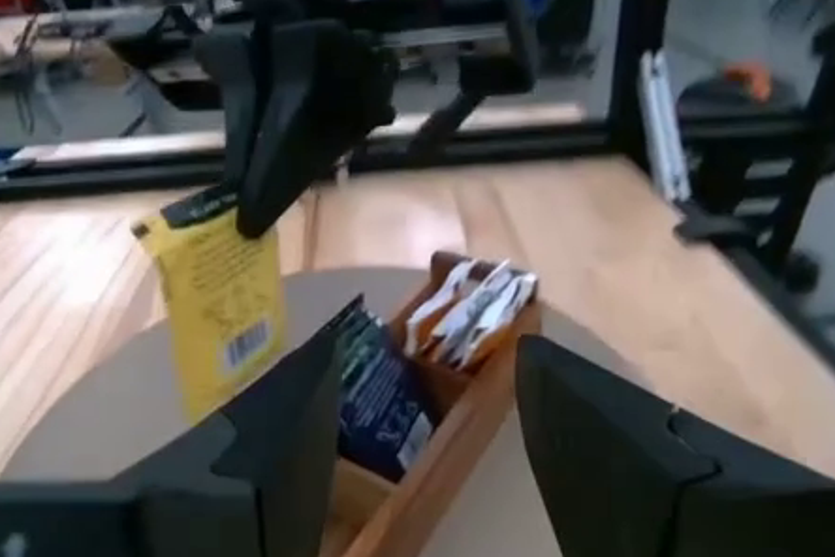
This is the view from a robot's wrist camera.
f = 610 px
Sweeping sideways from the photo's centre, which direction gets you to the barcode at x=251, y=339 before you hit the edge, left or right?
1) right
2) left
2
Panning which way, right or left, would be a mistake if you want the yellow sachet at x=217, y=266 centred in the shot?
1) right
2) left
1
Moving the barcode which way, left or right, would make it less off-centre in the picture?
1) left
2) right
2
